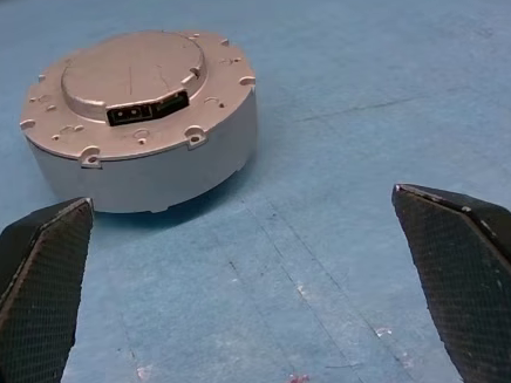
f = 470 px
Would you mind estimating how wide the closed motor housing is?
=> about 3.6 inches
